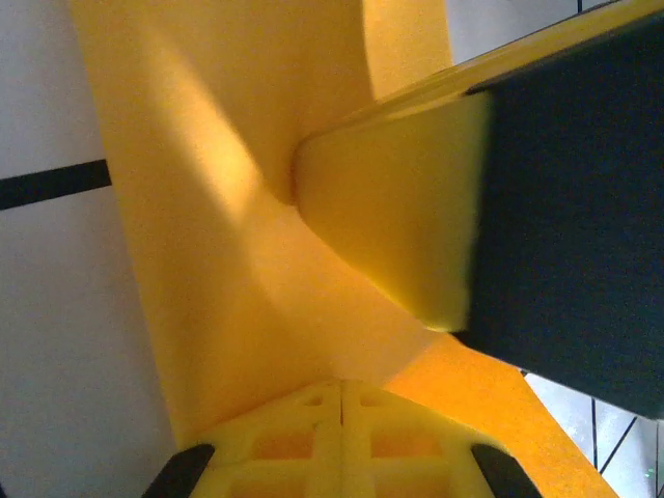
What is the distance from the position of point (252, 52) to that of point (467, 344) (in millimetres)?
63

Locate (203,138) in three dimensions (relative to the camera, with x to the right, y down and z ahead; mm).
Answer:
(-22, -20, 71)

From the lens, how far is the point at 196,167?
0.071 meters

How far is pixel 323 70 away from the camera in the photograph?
85mm

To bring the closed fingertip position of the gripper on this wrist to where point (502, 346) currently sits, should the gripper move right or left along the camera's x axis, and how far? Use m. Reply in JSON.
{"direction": "right", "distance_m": 0.023}

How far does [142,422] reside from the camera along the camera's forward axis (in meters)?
0.070

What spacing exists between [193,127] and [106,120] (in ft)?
0.044

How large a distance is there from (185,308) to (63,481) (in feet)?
0.104

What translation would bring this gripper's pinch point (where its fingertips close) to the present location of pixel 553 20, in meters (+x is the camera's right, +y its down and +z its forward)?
(0.075, -0.114, 0.046)

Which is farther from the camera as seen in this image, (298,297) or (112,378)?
(298,297)

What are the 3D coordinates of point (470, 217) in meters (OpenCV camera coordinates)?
(0.018, -0.004, 0.051)

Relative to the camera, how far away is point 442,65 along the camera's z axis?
0.352 feet

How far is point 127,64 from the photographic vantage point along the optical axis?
6.3 cm

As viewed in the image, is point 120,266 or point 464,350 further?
point 464,350

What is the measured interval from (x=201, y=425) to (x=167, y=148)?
5.1 cm

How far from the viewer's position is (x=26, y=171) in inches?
2.24

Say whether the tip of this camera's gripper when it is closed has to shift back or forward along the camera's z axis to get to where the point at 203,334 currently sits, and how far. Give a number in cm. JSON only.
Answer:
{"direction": "back", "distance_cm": 1.9}

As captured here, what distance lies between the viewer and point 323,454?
0.204ft

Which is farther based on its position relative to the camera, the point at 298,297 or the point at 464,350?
the point at 464,350

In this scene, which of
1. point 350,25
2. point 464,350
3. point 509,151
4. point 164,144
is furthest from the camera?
point 464,350

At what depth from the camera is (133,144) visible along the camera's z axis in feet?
0.213

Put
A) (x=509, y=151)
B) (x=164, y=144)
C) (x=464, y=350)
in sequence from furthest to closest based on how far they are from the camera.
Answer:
1. (x=464, y=350)
2. (x=164, y=144)
3. (x=509, y=151)

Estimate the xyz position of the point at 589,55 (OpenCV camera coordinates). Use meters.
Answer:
(0.026, -0.020, 0.041)

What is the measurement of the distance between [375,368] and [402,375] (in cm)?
1.1

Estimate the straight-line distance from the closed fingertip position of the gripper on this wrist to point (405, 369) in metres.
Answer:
0.025

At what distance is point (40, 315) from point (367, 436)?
0.054m

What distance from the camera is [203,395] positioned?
0.076 metres
